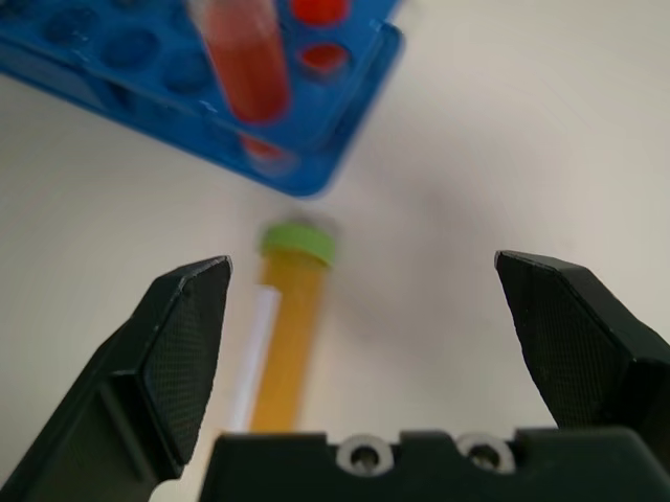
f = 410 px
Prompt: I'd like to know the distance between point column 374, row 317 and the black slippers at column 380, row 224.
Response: not in this picture

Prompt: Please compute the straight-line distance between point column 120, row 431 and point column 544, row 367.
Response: about 7.8 cm

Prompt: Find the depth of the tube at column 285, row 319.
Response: about 17.9 cm

